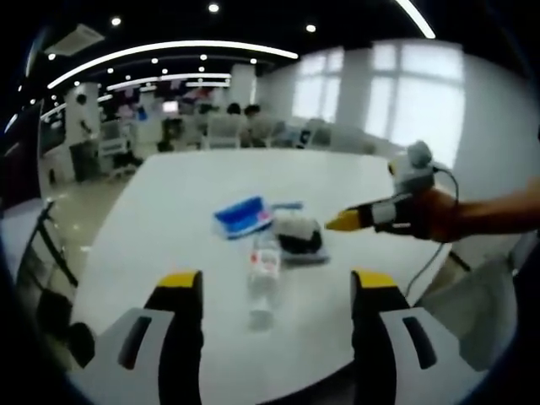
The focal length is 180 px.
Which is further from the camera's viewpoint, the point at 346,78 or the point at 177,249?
the point at 346,78

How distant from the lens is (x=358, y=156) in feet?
4.929

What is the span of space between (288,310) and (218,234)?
0.234m

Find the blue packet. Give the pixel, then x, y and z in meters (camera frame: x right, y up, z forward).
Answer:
[240, 215], at (-0.087, -0.041, 0.435)

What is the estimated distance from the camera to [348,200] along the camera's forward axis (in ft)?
2.107

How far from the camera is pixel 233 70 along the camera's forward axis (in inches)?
179.43

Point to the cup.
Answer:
(299, 235)

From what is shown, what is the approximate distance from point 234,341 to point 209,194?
458mm

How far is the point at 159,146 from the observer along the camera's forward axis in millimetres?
3132

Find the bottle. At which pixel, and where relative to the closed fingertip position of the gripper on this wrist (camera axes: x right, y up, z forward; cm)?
[263, 278], offset (-1.9, -8.8, 16.5)

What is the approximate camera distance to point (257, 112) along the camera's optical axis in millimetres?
2496

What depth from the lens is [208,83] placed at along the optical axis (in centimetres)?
461.5

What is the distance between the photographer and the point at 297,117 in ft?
13.963

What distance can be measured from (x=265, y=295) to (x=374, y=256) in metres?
0.280

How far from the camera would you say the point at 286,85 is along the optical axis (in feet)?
14.583

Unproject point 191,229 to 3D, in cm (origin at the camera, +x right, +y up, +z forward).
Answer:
(-20.4, -7.3, 39.8)

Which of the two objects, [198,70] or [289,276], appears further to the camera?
[198,70]

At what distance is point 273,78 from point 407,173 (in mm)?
6252

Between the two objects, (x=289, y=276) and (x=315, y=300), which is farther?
(x=289, y=276)

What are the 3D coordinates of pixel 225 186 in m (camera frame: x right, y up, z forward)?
(-0.181, 0.043, 0.625)
